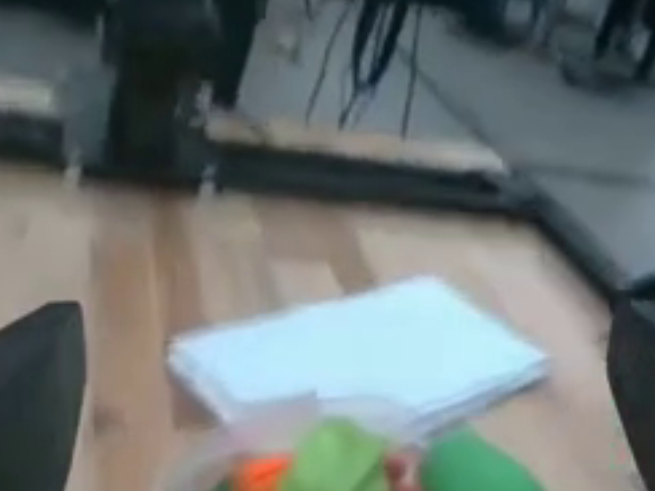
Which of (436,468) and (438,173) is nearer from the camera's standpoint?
(436,468)

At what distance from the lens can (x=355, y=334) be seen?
56.8cm

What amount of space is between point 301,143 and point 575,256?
26.2 cm

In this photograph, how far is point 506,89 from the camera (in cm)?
388.7

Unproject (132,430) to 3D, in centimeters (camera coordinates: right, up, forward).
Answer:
(-10.0, -9.4, 44.7)

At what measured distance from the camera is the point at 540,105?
150.42 inches

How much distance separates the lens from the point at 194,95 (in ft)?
2.29

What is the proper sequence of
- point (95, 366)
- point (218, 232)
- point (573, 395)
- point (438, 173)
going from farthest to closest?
point (438, 173)
point (218, 232)
point (573, 395)
point (95, 366)

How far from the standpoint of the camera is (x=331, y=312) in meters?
0.58

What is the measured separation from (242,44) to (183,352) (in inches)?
27.73

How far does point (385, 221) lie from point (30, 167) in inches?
11.53

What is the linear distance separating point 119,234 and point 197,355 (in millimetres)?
154

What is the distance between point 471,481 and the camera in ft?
1.22

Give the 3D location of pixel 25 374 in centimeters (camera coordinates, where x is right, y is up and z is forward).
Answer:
(-2.9, -1.2, 8.4)

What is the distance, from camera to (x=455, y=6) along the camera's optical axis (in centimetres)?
119.0

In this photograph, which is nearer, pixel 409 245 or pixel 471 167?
pixel 409 245

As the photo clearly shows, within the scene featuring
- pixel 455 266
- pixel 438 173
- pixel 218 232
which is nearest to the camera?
pixel 218 232

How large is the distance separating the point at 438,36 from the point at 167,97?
12.987ft

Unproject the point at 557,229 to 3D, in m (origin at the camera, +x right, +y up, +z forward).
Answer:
(0.204, 0.016, 0.798)

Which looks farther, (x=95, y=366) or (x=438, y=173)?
(x=438, y=173)

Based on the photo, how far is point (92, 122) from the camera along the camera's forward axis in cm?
70.6

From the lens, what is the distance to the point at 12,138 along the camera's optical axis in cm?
65.6

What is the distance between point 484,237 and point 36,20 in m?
0.54
